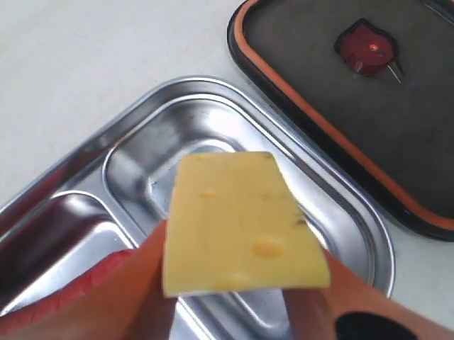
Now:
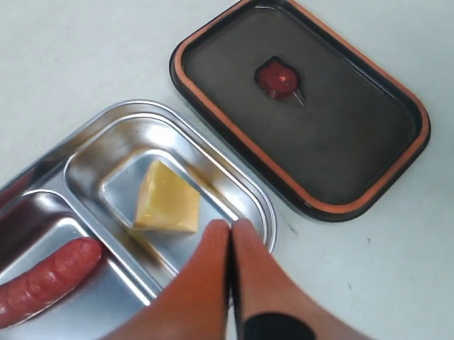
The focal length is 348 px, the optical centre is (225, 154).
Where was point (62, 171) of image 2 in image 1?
[100, 167]
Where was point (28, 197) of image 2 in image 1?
[56, 201]
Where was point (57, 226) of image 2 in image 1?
[96, 231]
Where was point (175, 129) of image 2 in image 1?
[240, 113]
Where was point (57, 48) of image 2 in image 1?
[96, 16]
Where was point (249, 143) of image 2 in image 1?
[332, 132]
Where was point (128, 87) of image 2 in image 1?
[178, 61]
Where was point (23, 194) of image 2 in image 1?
[52, 196]
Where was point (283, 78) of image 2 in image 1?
[374, 48]
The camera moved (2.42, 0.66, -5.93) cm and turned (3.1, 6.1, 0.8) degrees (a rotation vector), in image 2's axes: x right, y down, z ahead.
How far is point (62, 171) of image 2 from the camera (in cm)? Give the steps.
In image 1: (100, 167)
Lens distortion: small
Without the rotation = (100, 167) rotated by (-3.1, -6.1, -0.8) degrees = (56, 189)
Disparity in y = 189 - 171 = 18 px
Pixels from centre = 189 - 154 = 35 px
Depth = (focal length · move down - pixels from centre · move ahead) / disparity = (348 · 0.66 - 35 · (-5.93)) / 18 = (229.68 - (-207.55)) / 18 = 437.23 / 18 = 24.3 cm
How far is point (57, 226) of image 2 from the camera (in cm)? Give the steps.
In image 1: (96, 231)
Lens distortion: small
Without the rotation = (96, 231) rotated by (-3.1, -6.1, -0.8) degrees = (51, 257)
Disparity in y = 257 - 226 = 31 px
Pixels from centre = 257 - 154 = 103 px
Depth = (focal length · move down - pixels from centre · move ahead) / disparity = (348 · 0.66 - 103 · (-5.93)) / 31 = (229.68 - (-610.79)) / 31 = 840.47 / 31 = 27.1 cm
